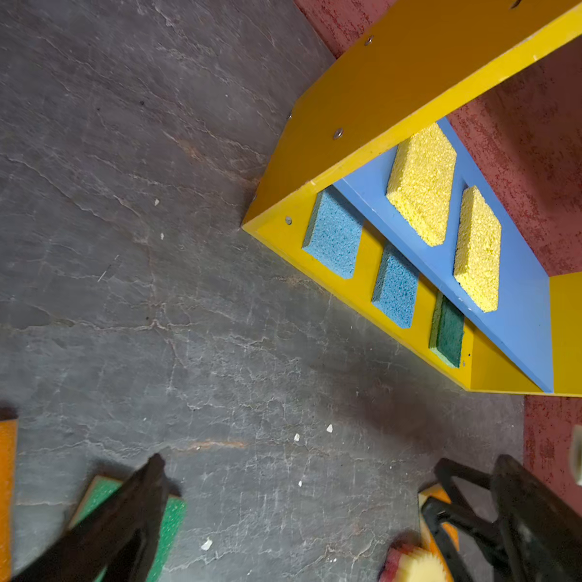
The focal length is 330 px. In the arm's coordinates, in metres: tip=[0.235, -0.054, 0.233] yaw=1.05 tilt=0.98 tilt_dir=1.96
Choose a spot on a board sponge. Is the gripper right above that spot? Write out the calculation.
Board sponge: at (476, 265)
Spot straight below the gripper: (130, 416)
Gap right in the image: about 0.278 m
Gap up in the image: about 0.135 m
Image right, in the arm's axes = (cos(yaw), sin(yaw)) = (cos(1.05), sin(1.05)) = (0.498, 0.867)
Image up, in the arm's axes = (-sin(yaw), cos(yaw)) = (-0.867, 0.498)
Move = gap right * image right + gap up * image up = 0.278 * (0.498, 0.867) + 0.135 * (-0.867, 0.498) = (0.021, 0.308) m
Target = tip + move = (0.235, -0.054) + (0.021, 0.308) = (0.256, 0.254) m
Length of the move = sqrt(0.021^2 + 0.308^2) = 0.309 m
Lined up (within 0.02 m)? 0.309 >= 0.02, so no
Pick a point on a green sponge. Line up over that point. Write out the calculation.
Green sponge: at (176, 510)
Spot straight below the gripper: (130, 416)
Gap right in the image: about 0.039 m
Gap up in the image: about -0.069 m
Image right, in the arm's axes = (cos(yaw), sin(yaw)) = (cos(1.05), sin(1.05)) = (0.498, 0.867)
Image up, in the arm's axes = (-sin(yaw), cos(yaw)) = (-0.867, 0.498)
Move = gap right * image right + gap up * image up = 0.039 * (0.498, 0.867) + (-0.069) * (-0.867, 0.498) = (0.079, -0.001) m
Target = tip + move = (0.235, -0.054) + (0.079, -0.001) = (0.314, -0.055) m
Length of the move = sqrt(0.079^2 + (-0.001)^2) = 0.079 m
Lined up already (within 0.02 m)? 0.079 >= 0.02, so no
